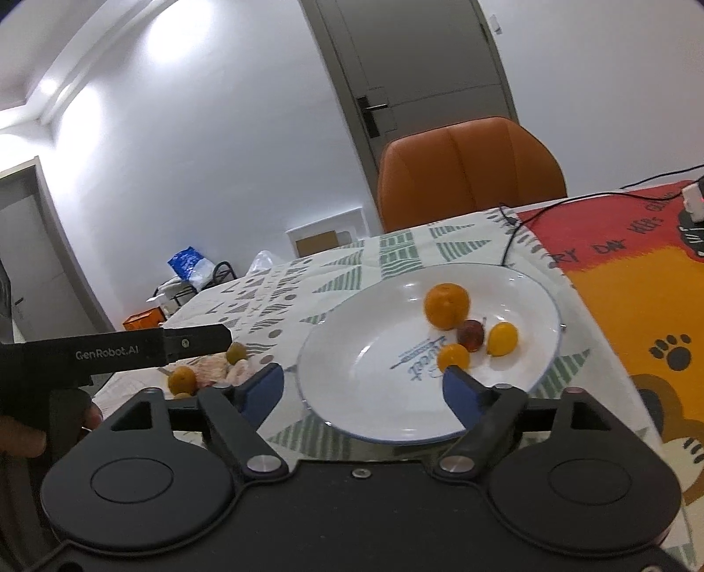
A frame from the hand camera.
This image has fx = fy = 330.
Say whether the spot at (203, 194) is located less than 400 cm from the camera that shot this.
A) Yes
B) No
A
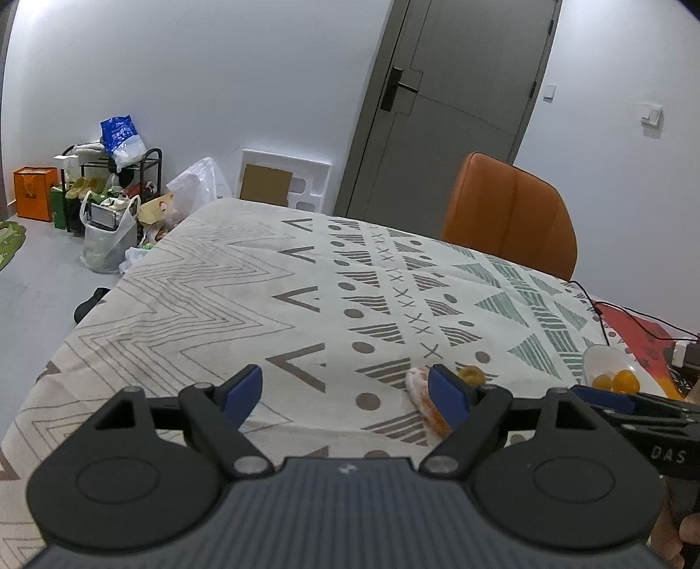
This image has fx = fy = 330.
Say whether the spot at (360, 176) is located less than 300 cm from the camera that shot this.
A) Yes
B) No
A
